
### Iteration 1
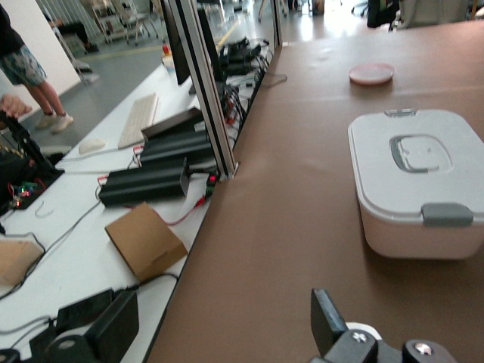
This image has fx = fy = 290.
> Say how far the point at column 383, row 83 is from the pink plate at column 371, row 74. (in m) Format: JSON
{"value_m": 0.068}

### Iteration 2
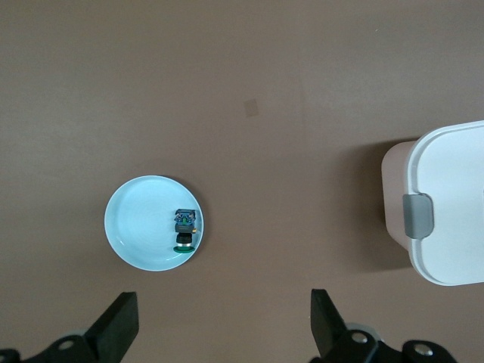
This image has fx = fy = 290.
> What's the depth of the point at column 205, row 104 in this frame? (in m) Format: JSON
{"value_m": 0.534}
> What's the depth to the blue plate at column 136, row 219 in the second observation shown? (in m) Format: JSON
{"value_m": 0.559}
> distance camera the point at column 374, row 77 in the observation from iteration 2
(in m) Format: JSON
{"value_m": 0.532}
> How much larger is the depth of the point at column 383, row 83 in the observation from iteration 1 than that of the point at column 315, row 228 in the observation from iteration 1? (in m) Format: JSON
{"value_m": 0.481}
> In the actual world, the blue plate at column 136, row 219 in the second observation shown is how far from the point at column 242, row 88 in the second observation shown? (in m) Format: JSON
{"value_m": 0.316}
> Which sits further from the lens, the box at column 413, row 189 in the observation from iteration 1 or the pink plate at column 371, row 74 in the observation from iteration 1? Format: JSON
{"value": "pink plate"}
